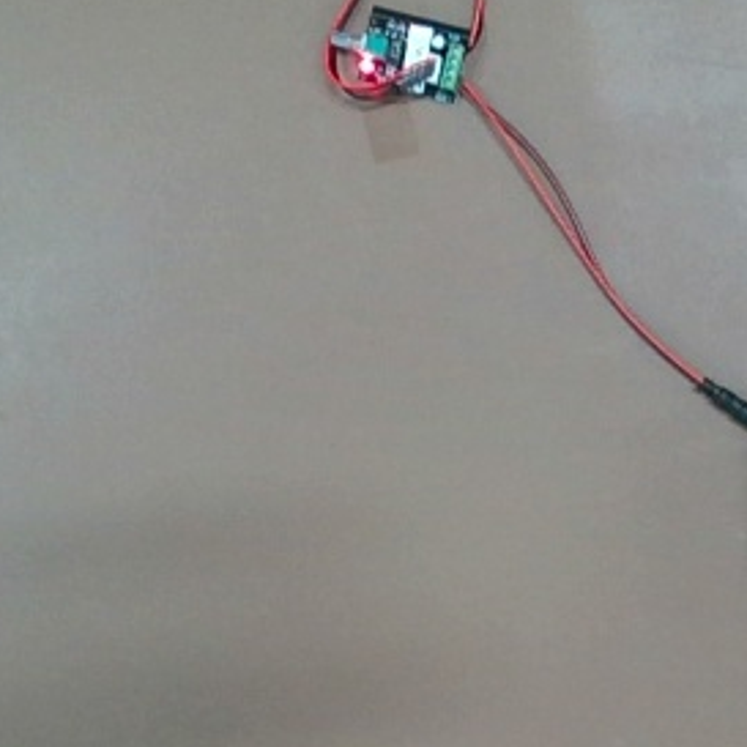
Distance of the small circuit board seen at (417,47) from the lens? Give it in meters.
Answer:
The range from the camera to the small circuit board seen at (417,47) is 0.51m.
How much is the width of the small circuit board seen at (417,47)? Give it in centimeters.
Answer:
The small circuit board seen at (417,47) measures 3cm across.
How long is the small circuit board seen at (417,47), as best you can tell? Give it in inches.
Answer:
The overall length of the small circuit board seen at (417,47) works out to 2in.
